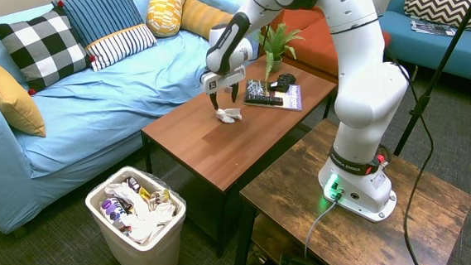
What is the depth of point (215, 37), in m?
1.170
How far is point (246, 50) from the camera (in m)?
1.131
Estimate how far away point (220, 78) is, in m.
1.274
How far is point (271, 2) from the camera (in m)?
0.909
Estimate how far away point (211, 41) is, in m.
1.188
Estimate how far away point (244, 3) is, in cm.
97.1
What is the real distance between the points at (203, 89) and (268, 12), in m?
0.431
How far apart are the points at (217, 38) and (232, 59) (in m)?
0.120
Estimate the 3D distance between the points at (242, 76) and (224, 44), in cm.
32.4
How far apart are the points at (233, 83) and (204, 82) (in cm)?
14.2
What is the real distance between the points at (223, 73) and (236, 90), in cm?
27.2
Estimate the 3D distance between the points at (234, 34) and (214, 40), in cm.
19.2
